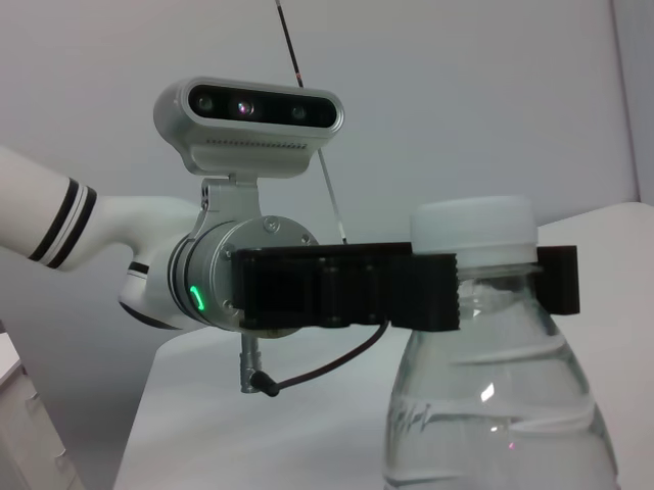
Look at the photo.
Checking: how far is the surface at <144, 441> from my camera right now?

The depth is 53.7 cm.

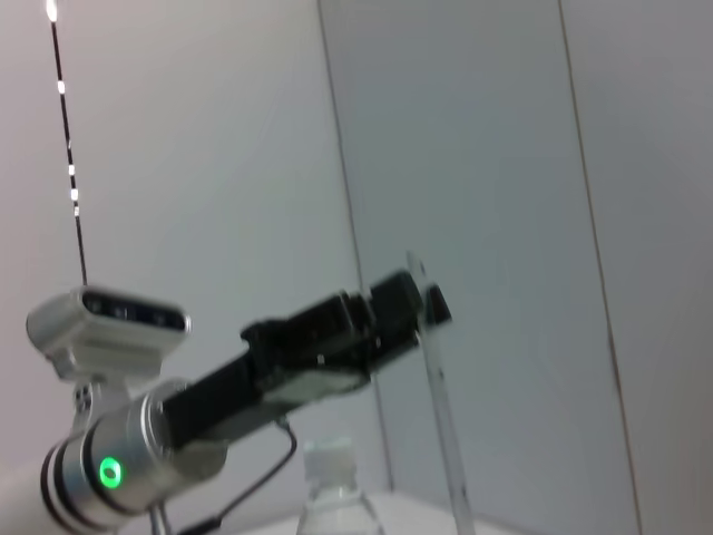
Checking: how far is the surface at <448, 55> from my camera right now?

The depth is 73.6 cm.

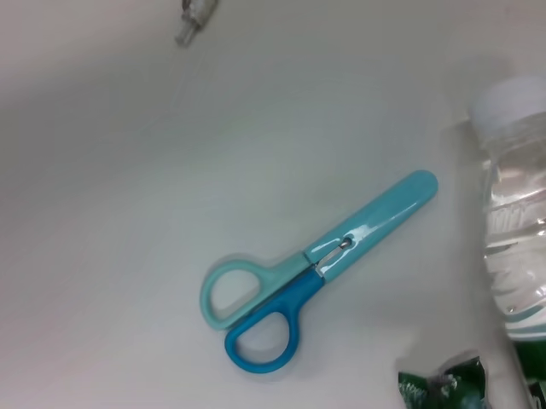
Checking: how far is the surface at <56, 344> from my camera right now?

The depth is 24.3 cm.

